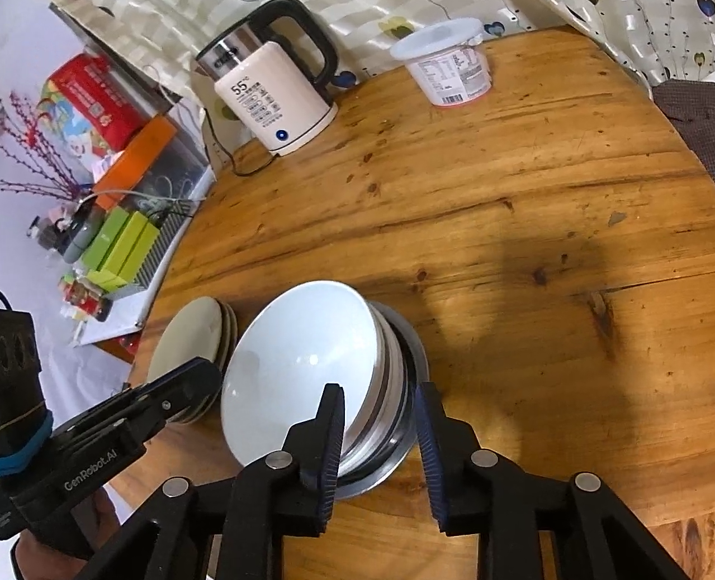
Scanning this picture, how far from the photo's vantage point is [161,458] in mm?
328

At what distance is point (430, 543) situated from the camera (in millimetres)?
156

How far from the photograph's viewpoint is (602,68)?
0.275 m

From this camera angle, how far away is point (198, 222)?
0.617m

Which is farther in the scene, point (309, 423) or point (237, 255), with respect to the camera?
point (237, 255)

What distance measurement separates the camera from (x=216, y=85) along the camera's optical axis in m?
0.452

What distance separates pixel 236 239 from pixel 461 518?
0.474 meters

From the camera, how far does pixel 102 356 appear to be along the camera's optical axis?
1034mm

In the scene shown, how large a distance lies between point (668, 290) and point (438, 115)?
0.326 m

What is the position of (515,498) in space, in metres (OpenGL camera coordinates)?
(0.033, -0.044, -0.057)

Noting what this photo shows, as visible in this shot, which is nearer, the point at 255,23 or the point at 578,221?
the point at 578,221

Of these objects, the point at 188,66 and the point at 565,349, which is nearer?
the point at 565,349

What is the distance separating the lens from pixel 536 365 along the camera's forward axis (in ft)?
0.592

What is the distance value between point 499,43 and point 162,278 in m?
0.777

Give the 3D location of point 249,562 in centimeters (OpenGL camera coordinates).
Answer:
(-2.0, -4.6, -4.3)

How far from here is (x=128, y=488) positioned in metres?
0.341

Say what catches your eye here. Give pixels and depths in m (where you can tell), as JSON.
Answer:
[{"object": "metal bowl", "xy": [410, 356]}, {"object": "white bowl", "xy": [298, 362], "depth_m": 0.183}]

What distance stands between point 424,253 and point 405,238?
0.094ft
